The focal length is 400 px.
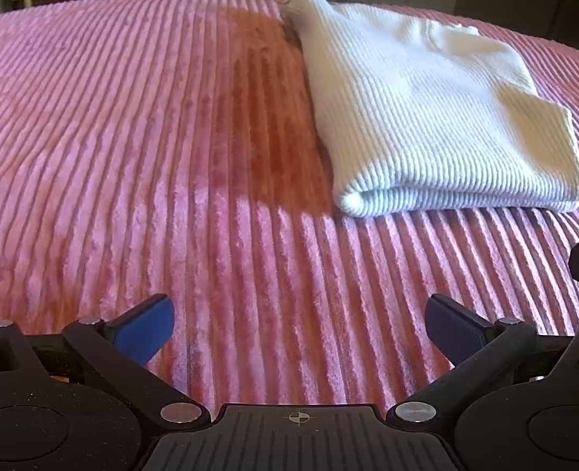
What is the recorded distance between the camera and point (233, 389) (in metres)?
0.148

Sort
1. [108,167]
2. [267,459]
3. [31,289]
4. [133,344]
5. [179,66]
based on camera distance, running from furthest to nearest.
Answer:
[179,66], [108,167], [31,289], [133,344], [267,459]

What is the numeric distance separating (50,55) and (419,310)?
398mm

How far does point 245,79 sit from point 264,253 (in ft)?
0.550

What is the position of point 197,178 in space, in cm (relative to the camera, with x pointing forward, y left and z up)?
(21.6, 5.1, 3.1)

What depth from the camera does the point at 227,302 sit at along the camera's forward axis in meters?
0.172

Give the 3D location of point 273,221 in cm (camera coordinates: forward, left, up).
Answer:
(20.3, 0.8, 0.7)

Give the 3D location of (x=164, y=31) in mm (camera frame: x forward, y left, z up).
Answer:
(354, 129, 203)

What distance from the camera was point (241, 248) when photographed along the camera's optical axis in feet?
0.628

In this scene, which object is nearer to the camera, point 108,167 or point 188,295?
point 188,295

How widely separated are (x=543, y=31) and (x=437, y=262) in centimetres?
215.2

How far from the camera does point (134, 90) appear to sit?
27.7cm

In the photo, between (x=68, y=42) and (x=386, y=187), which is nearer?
(x=386, y=187)

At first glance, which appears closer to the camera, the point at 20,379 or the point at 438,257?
the point at 20,379

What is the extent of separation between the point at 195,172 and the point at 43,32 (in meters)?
0.337

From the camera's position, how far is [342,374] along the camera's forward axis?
0.154 m

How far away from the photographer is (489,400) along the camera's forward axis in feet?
0.205

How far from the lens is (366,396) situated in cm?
14.9

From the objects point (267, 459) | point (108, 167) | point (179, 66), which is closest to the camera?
point (267, 459)

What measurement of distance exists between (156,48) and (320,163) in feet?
0.694

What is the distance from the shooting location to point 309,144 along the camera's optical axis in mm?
245

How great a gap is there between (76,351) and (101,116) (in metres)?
0.218

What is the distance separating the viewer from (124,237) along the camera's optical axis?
18.9 centimetres
